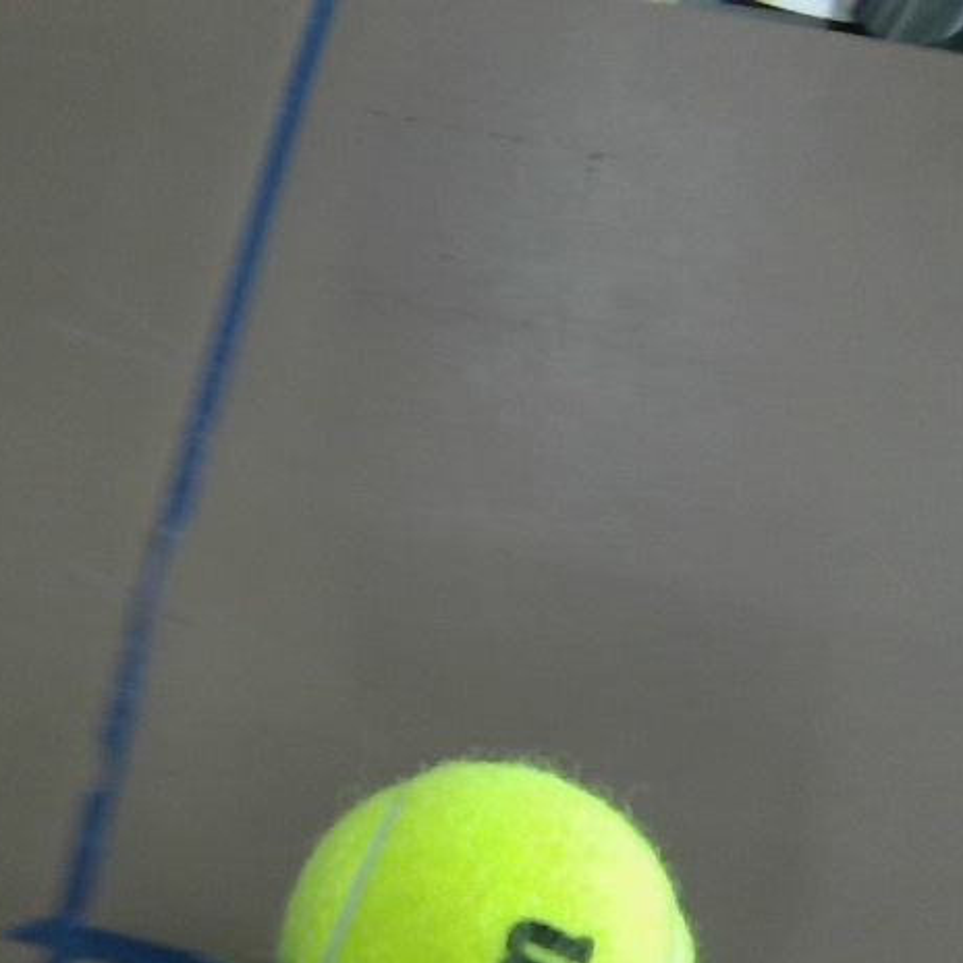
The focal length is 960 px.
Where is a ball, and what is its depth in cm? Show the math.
Position in the image: (486, 876)
Edge pixels: (299, 878), (669, 878)
Span in pixels = 669 - 299 = 370 px
Physical span ≈ 5.6 cm
Depth = focal length * physical span / span in pixels = 960 * 5.6 / 370 = 14.5 cm
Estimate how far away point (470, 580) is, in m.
0.338
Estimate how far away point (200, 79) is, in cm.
39.6
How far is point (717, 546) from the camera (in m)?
0.339
